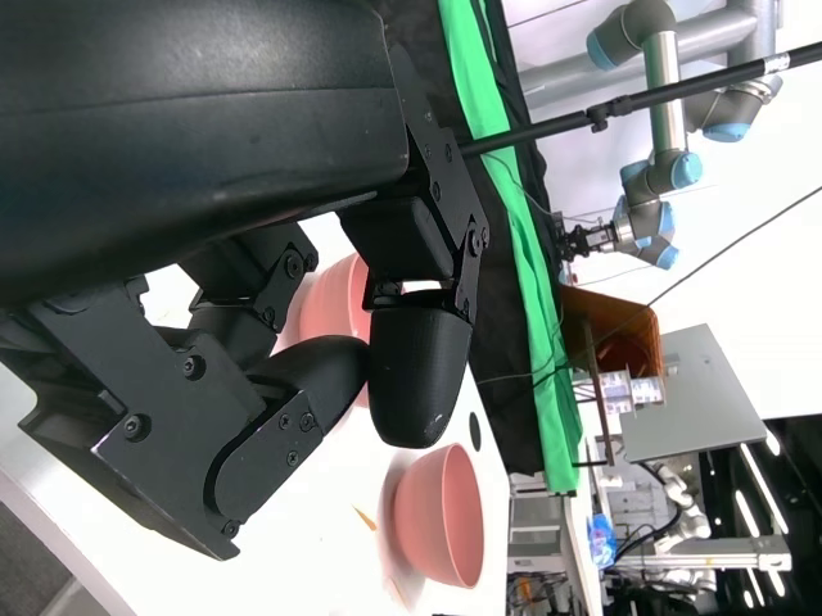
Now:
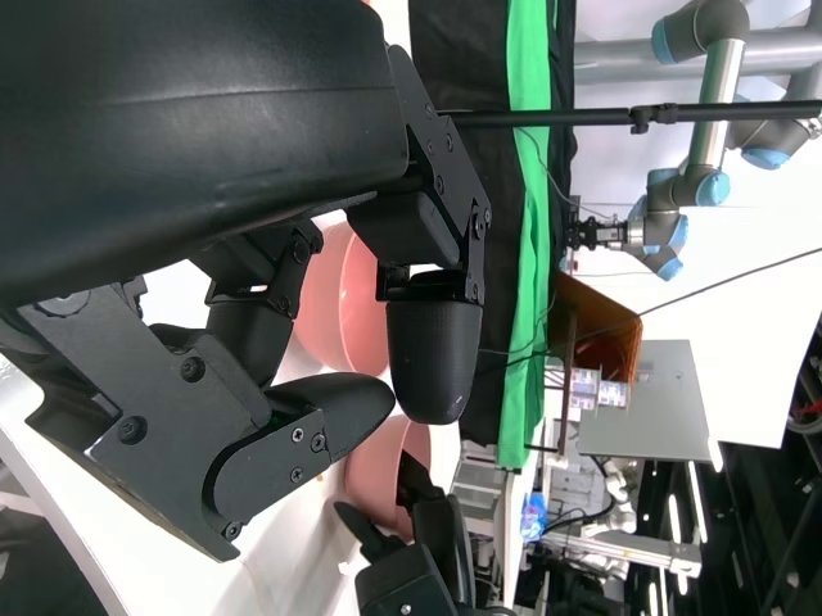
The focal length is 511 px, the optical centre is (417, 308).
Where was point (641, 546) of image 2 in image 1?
[721, 549]
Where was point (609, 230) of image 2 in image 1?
[598, 233]
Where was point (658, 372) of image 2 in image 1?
[685, 362]
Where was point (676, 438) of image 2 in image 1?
[722, 422]
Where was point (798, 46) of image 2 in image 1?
[725, 26]
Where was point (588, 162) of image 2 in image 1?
[560, 178]
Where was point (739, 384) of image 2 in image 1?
[769, 356]
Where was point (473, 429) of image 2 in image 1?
[517, 460]
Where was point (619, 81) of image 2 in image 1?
[569, 96]
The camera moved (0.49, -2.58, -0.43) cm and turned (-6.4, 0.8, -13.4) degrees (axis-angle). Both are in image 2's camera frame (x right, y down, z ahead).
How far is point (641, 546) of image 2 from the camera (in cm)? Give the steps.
In image 1: (721, 549)
Lens distortion: small
Corrected for the turn = (721, 549) rotated by (6.4, -0.8, 13.4) degrees = (643, 540)
Parallax in y = 540 - 546 = -6 px, too small to triangulate
Depth ≈ 238.9 cm
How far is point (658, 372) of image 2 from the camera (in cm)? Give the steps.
In image 1: (685, 362)
Lens distortion: small
Corrected for the turn = (685, 362) rotated by (6.4, -0.8, 13.4) degrees = (660, 364)
Parallax in y = 364 - 372 = -8 px, too small to triangulate
Depth ≈ 162.1 cm
